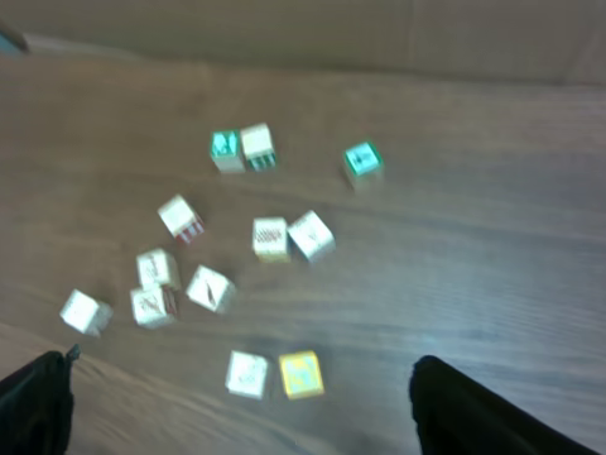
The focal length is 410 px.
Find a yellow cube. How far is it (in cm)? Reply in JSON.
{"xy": [298, 364], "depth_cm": 33.3}
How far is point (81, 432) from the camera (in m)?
0.389
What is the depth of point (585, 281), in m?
0.328
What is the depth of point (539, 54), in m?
0.376
